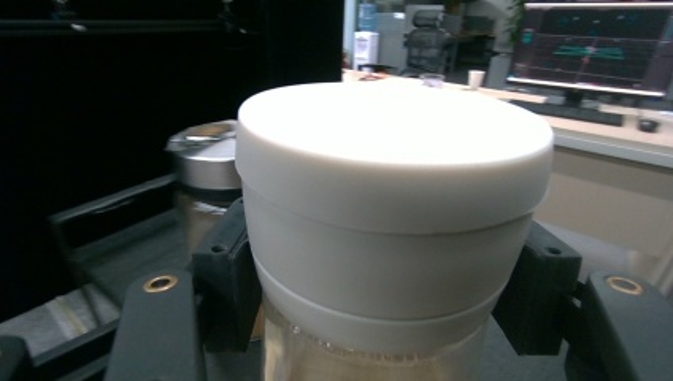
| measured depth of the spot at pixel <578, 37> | 1.6 m |
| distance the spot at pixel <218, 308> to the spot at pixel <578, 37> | 2.0 m |
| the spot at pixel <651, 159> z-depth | 1.2 m |
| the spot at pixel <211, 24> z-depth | 1.2 m |
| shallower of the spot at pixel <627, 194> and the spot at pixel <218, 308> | The spot at pixel <218, 308> |
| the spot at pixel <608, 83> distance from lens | 1.5 m |
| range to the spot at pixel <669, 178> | 1.2 m |
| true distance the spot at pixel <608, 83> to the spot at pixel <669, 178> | 0.6 m |
